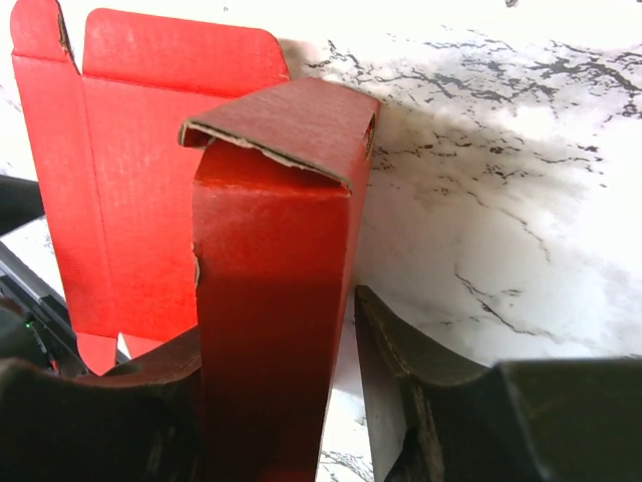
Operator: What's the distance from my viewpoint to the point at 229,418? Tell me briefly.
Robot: Approximately 0.080 m.
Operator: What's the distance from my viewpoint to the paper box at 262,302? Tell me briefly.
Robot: Approximately 0.069 m.
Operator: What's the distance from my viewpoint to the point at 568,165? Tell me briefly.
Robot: Approximately 0.099 m.
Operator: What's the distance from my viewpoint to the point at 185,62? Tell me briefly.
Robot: Approximately 0.124 m.
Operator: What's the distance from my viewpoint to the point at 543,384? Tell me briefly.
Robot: Approximately 0.032 m.
